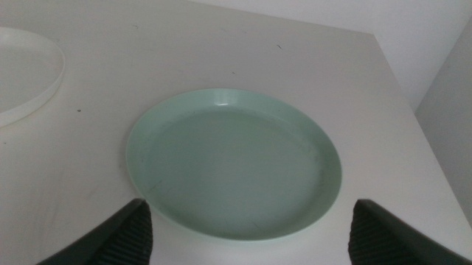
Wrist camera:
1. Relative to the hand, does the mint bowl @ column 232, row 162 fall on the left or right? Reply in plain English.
Measured against the claw, the mint bowl @ column 232, row 162 lies left.
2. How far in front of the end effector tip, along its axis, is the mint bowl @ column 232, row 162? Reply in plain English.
Along the gripper's pointing direction, the mint bowl @ column 232, row 162 lies ahead of the fingertips by 7.2 inches.
